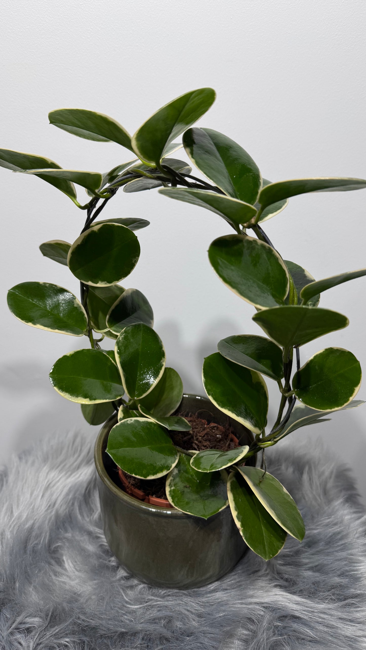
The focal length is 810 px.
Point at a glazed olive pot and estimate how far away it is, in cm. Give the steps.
Pixel: (167, 528)
Opposite edges: (115, 415), (188, 588)
Span in the image = √((188 − 115)² + (588 − 415)²) = 188 px
Actual span ≈ 16.0 cm
Distance from the camera = focal length × actual span ÷ span in the image = 810 × 16.0 ÷ 188 = 68.9 cm
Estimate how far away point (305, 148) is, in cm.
86.3
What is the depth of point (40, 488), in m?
0.826
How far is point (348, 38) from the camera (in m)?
0.817
